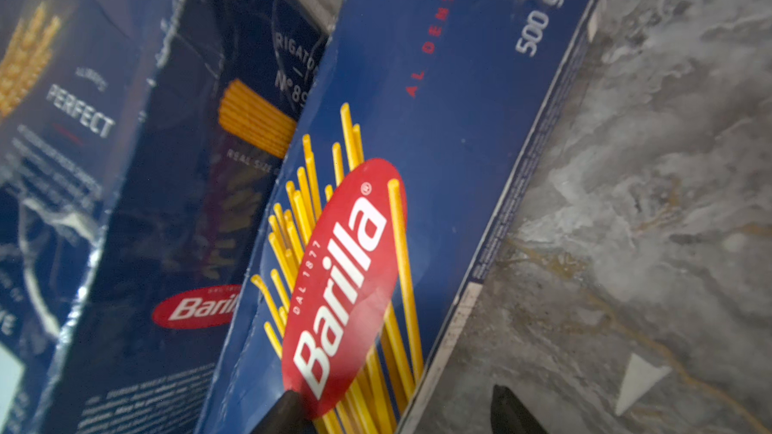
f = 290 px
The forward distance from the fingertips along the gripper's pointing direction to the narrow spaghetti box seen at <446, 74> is 2 centimeters.
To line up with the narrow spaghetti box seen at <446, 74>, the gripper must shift right.
